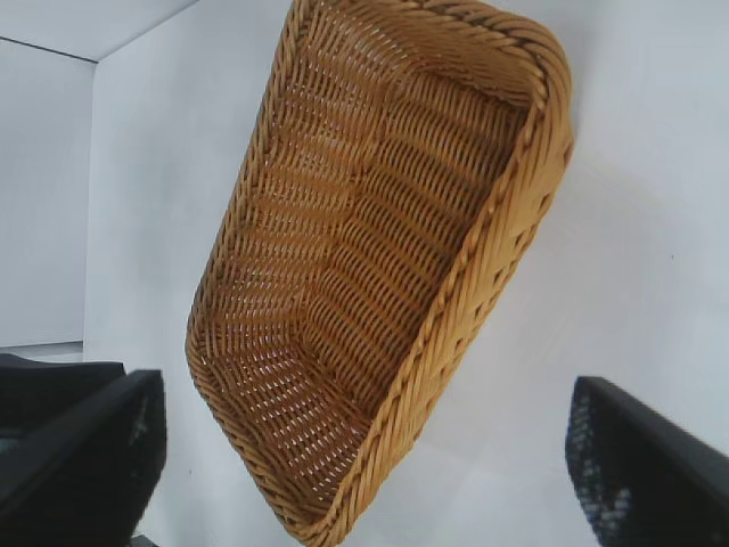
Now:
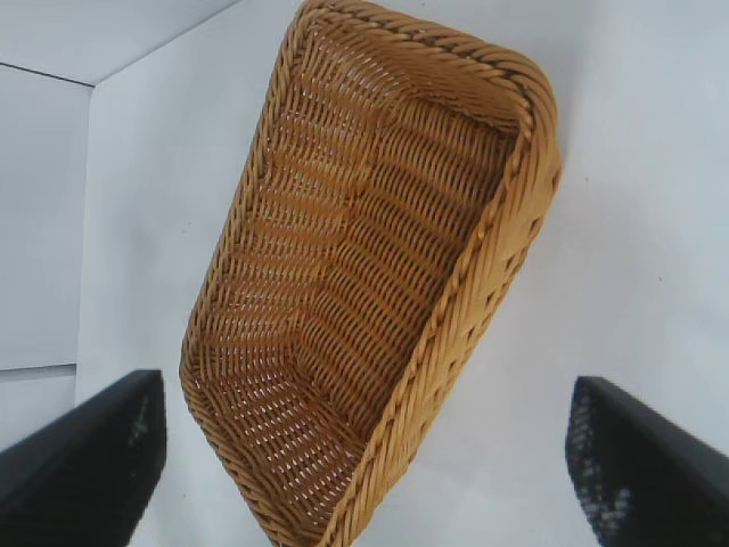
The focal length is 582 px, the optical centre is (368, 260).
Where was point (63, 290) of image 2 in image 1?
[68, 267]
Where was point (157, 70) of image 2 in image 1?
[161, 44]
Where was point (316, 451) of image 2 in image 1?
[321, 428]
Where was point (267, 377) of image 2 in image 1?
[272, 354]
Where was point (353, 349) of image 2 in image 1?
[359, 327]
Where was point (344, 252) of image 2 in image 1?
[350, 230]
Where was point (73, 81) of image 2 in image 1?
[77, 57]
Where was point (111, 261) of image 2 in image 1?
[116, 238]
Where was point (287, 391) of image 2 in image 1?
[293, 368]
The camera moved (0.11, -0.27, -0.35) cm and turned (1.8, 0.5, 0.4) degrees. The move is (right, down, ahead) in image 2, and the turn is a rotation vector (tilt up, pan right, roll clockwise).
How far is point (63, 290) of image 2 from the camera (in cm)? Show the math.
Match in image 1: (68, 267)
Lens distortion: small
With the camera's turn undone = (68, 267) rotated by (-1.8, -0.5, -0.4) degrees = (61, 287)
Parallax in y = 287 − 290 = -3 px, too small to triangulate
Depth ≈ 72.0 cm
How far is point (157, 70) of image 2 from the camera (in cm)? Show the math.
Match in image 1: (161, 44)
Lens distortion: small
With the camera's turn undone = (161, 44) rotated by (-1.8, -0.5, -0.4) degrees = (156, 65)
Parallax in y = 65 − 70 = -5 px, too small to triangulate
Depth ≈ 61.0 cm
